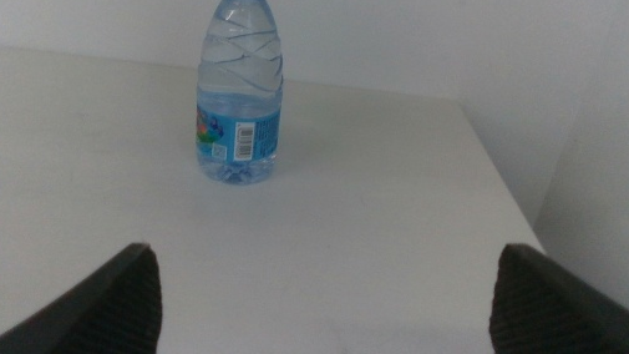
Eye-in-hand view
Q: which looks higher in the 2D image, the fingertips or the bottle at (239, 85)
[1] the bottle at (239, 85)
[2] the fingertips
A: [1]
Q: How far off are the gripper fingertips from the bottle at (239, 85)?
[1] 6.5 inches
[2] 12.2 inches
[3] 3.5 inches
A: [2]
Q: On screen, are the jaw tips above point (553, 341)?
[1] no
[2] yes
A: [2]
